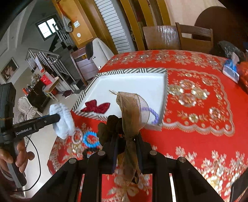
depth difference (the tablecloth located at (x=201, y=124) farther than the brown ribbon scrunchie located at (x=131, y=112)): 8 centimetres
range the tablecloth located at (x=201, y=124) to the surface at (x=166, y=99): 12 centimetres
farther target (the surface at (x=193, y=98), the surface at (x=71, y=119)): The surface at (x=193, y=98)
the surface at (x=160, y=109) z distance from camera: 26 centimetres
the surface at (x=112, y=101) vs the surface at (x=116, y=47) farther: The surface at (x=116, y=47)
